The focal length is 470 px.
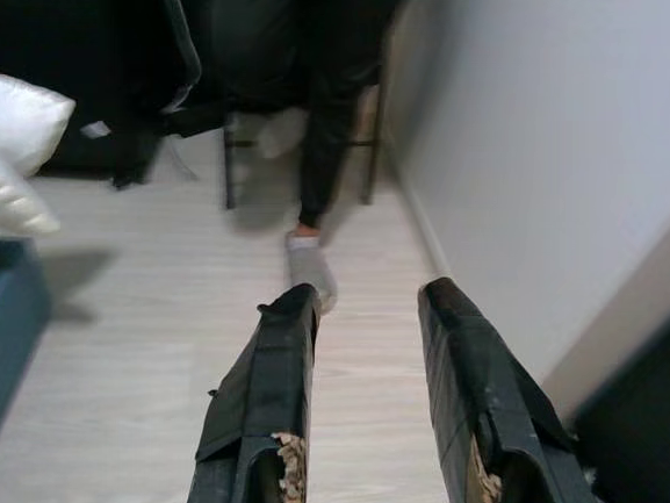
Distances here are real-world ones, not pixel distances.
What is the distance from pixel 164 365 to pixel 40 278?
28.5cm

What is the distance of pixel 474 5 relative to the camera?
0.949 m

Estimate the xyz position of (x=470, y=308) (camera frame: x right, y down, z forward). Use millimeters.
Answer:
(24, 10, 86)

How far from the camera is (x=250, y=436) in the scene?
6.4 centimetres

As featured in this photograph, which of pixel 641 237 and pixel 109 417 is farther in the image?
pixel 109 417

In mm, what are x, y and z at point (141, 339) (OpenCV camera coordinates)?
(-387, 176, 939)

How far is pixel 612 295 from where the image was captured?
61.8cm

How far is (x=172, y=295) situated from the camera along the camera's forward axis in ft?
3.371

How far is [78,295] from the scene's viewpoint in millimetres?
993

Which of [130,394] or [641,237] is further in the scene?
[130,394]

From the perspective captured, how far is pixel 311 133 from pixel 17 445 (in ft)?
2.541

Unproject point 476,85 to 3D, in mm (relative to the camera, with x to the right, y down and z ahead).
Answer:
(280, -329, 943)

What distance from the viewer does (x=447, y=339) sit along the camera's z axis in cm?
7.8

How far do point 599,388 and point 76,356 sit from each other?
93.3cm

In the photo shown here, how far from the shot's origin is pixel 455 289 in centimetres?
9.7

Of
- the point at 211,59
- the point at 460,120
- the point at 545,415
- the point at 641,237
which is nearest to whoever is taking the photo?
the point at 545,415

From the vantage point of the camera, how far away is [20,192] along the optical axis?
2.202ft

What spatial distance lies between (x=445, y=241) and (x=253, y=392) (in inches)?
41.95

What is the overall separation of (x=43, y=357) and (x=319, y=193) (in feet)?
2.083

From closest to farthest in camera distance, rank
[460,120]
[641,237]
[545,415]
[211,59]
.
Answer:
1. [545,415]
2. [641,237]
3. [211,59]
4. [460,120]

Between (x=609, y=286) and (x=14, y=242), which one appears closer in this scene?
(x=609, y=286)

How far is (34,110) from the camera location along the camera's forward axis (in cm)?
70.0

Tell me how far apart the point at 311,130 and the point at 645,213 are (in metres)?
0.627
